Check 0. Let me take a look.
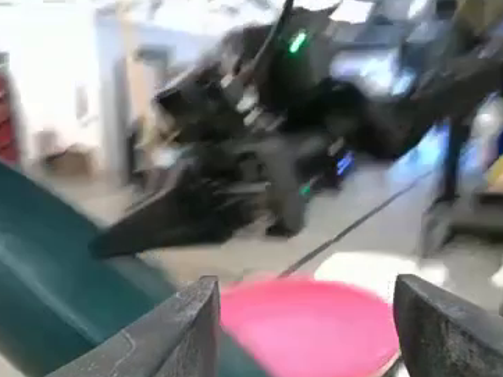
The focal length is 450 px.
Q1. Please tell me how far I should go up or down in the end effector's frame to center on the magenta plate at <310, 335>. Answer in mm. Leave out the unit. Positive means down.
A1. 191

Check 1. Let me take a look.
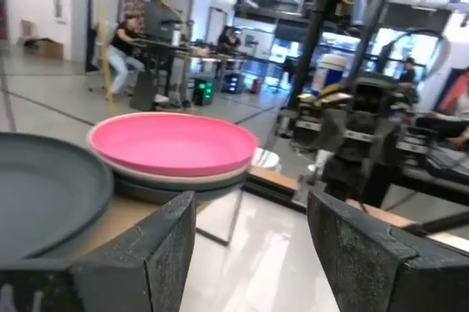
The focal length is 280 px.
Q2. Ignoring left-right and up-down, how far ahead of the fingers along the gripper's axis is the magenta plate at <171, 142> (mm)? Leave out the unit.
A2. 277

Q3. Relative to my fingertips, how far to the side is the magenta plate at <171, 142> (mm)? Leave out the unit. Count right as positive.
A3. -87

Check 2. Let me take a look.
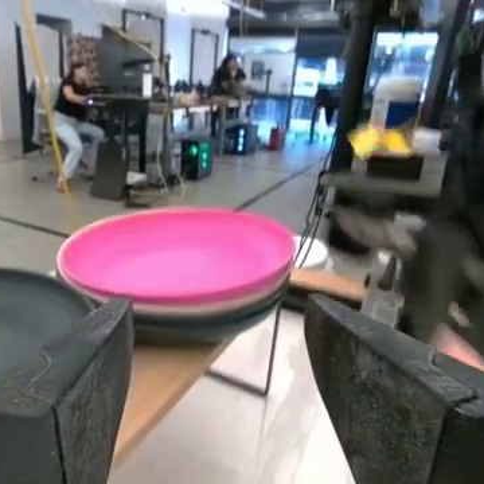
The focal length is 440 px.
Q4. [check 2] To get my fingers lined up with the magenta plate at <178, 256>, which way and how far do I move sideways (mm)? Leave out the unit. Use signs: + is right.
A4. -15

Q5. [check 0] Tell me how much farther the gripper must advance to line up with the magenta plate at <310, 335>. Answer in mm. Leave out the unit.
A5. 270

